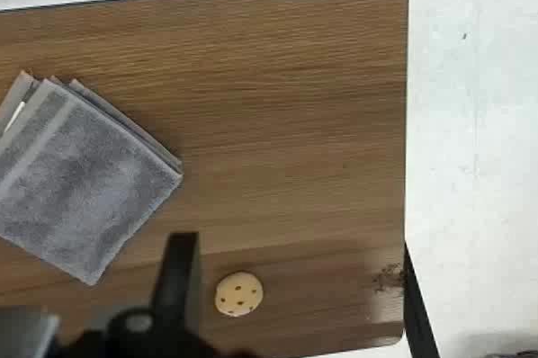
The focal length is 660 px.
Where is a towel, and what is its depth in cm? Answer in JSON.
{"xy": [69, 178], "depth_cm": 66.1}
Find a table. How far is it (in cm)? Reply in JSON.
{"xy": [281, 57], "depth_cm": 65.0}
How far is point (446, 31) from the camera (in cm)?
133.7
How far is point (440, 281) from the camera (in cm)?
160.0
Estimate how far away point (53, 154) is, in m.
0.65
